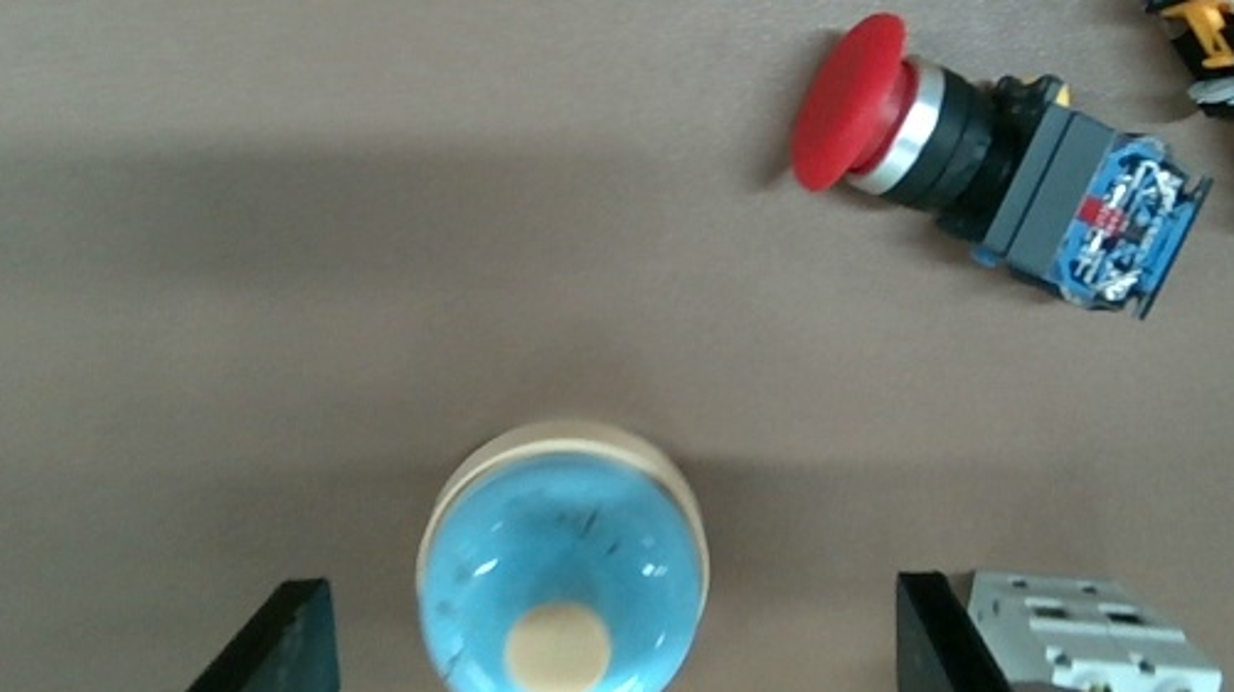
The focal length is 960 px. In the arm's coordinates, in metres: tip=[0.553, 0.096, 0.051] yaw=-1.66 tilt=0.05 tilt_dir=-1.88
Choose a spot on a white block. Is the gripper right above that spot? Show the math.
White block: pixel (1099, 639)
Spot straight below the gripper: (615, 530)
Error right in the picture ≈ 0.101 m
Error up in the picture ≈ -0.029 m
Picture right, in the arm's axes = (cos(yaw), sin(yaw)) = (cos(-1.66), sin(-1.66)) = (-0.089, -0.996)
Picture up, in the arm's axes = (-sin(yaw), cos(yaw)) = (0.996, -0.089)
Move = error right × picture right + error up × picture up = 0.101 × (-0.089, -0.996) + (-0.029) × (0.996, -0.089) = (-0.038, -0.098) m
New position = tip + move = (0.553, 0.096) + (-0.038, -0.098) = (0.515, -0.002) m
Length of the move = √((-0.038)² + (-0.098)²) = 0.105 m
Lined up (within 0.02 m)? 0.105 ≥ 0.02, so no
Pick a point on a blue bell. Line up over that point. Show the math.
Blue bell: pixel (560, 582)
Spot straight below the gripper: (615, 530)
Error right in the picture ≈ -0.011 m
Error up in the picture ≈ -0.009 m
Picture right, in the arm's axes = (cos(yaw), sin(yaw)) = (cos(-1.66), sin(-1.66)) = (-0.089, -0.996)
Picture up, in the arm's axes = (-sin(yaw), cos(yaw)) = (0.996, -0.089)
Move = error right × picture right + error up × picture up = -0.011 × (-0.089, -0.996) + (-0.009) × (0.996, -0.089) = (-0.008, 0.012) m
New position = tip + move = (0.553, 0.096) + (-0.008, 0.012) = (0.545, 0.108) m
Length of the move = √((-0.008)² + 0.012²) = 0.014 m
Lined up before the move (within 0.02 m)? 0.014 < 0.02, so yes
